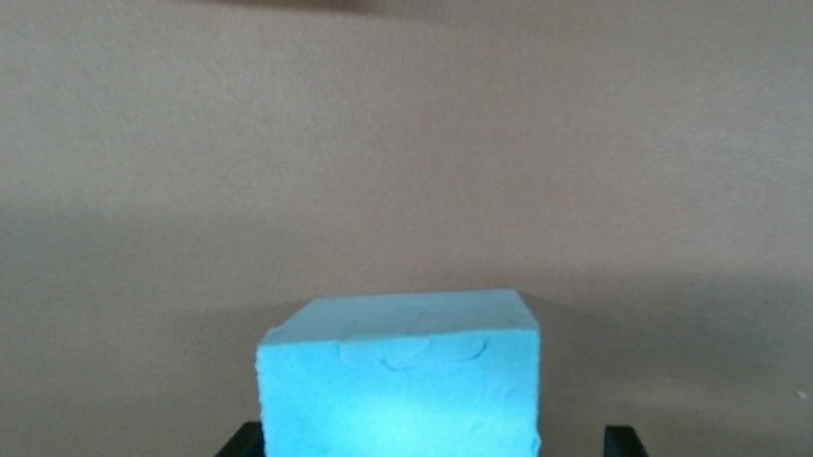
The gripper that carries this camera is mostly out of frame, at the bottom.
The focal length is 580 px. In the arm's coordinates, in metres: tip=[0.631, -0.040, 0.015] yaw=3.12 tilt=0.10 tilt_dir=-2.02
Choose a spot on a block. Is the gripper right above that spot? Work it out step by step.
Block: at (400, 399)
Where the gripper would land: (444, 439)
Gap right in the picture ~ -0.009 m
Gap up in the picture ~ 0.025 m
Picture right, in the arm's axes = (cos(yaw), sin(yaw)) = (cos(3.12), sin(3.12)) = (-1.000, 0.022)
Picture up, in the arm's axes = (-sin(yaw), cos(yaw)) = (-0.022, -1.000)
Move = gap right * picture right + gap up * picture up = -0.009 * (-1.000, 0.022) + 0.025 * (-0.022, -1.000) = (0.008, -0.025) m
New position = tip + move = (0.631, -0.040) + (0.008, -0.025) = (0.639, -0.065) m
Length of the move = sqrt(0.008**2 + (-0.025)**2) = 0.026 m
Lined up (within 0.02 m)? 0.026 >= 0.02, so no
